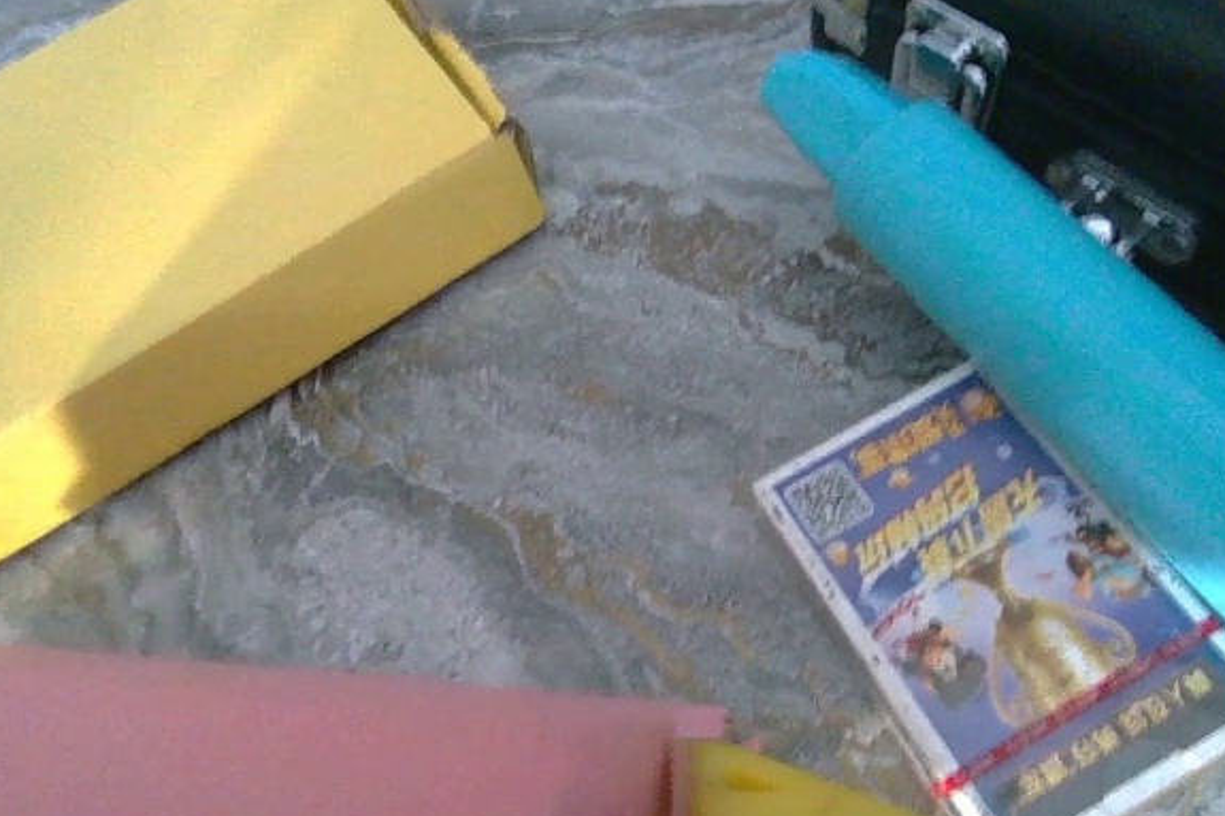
Question: Is the width of the picture card above 4 centimeters? Answer yes or no.
Answer: yes

Question: In three-dimensional space, how far apart are the blue tube at pixel x=1047, y=299 and the black case at pixel x=1151, y=67? A rough figure will do.
Answer: 5 centimeters

Question: How long is the picture card in actual size? A rough figure will do.
Answer: 9 centimeters

